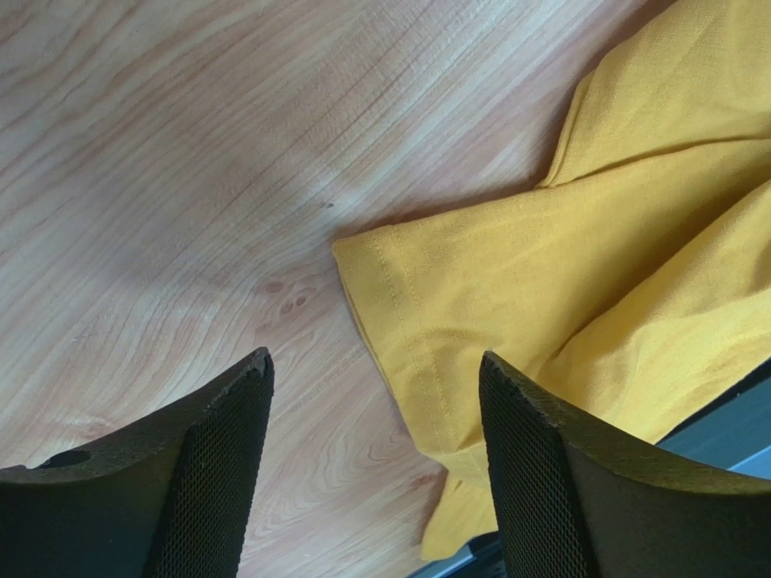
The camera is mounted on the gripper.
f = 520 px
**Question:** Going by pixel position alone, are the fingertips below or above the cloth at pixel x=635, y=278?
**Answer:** Below

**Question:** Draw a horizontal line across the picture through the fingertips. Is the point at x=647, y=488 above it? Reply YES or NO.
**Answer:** NO

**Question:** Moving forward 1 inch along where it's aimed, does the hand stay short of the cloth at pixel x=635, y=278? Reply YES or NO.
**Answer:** YES

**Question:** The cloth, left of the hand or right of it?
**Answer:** Right

